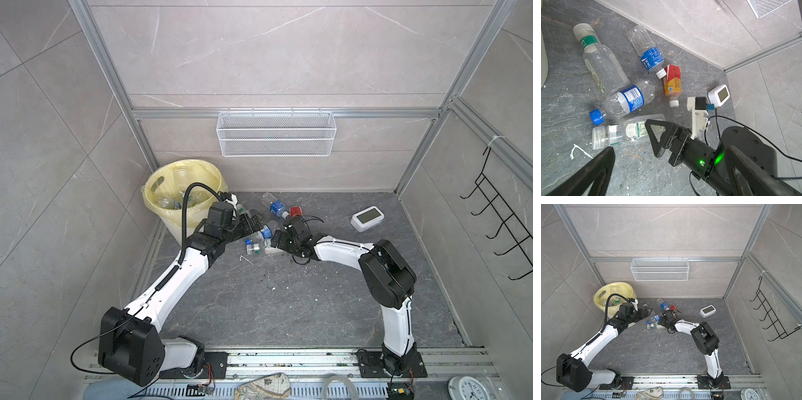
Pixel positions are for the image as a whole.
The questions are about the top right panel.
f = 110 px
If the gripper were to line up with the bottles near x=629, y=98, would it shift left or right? Left.
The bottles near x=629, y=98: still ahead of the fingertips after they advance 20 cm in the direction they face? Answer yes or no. No
